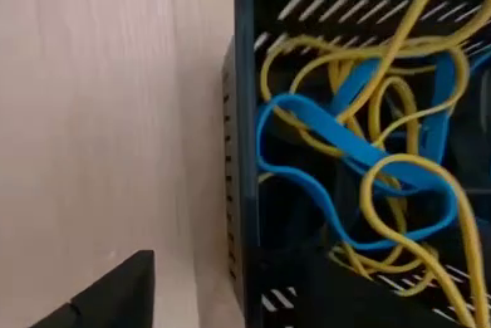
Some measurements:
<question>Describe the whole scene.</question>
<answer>A dark basket with slotted sides sits on a pale, wood-like surface. Inside it is a tangle of yellow and blue bands that look like rubber bands. Dark gripper parts show at the bottom edge of the view.</answer>
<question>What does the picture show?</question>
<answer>It shows yellow and blue loops, likely rubber bands, tangled in a dark slotted basket on a light surface.</answer>
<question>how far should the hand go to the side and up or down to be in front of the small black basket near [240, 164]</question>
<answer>Right by 1 millimetre / up by 29 millimetres</answer>
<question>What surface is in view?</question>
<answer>A pale, wood-like surface</answer>
